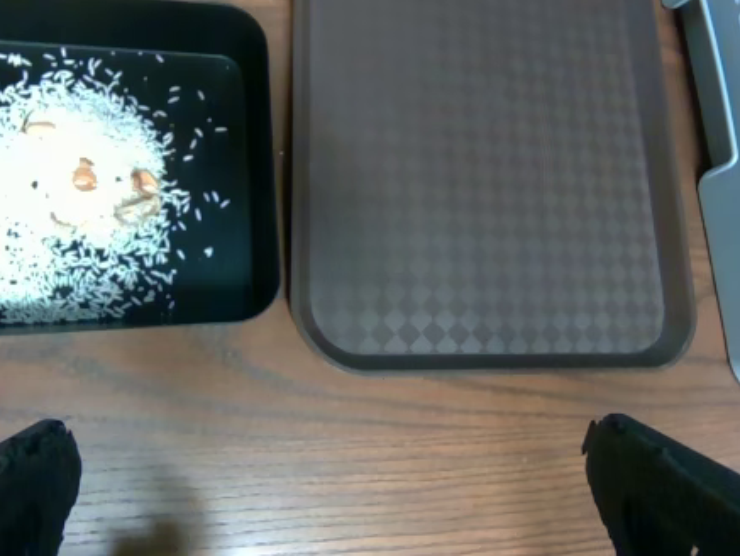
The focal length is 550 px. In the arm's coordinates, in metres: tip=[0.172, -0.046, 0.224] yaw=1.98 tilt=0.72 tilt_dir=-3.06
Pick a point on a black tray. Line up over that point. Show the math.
Black tray: at (490, 258)
Spot straight below the gripper: (213, 396)
Gap right in the picture: about 0.180 m
Gap up in the picture: about 0.092 m
Picture right, in the arm's axes = (cos(yaw), sin(yaw)) = (cos(1.98), sin(1.98)) = (-0.398, 0.917)
Picture up, in the arm's axes = (-sin(yaw), cos(yaw)) = (-0.917, -0.398)
Move = gap right * picture right + gap up * picture up = 0.180 * (-0.398, 0.917) + 0.092 * (-0.917, -0.398) = (-0.156, 0.128) m
Goal = tip + move = (0.172, -0.046) + (-0.156, 0.128) = (0.016, 0.082) m
Length of the move = sqrt((-0.156)^2 + 0.128^2) = 0.202 m
Lined up already (within 0.02 m)? 0.202 >= 0.02, so no
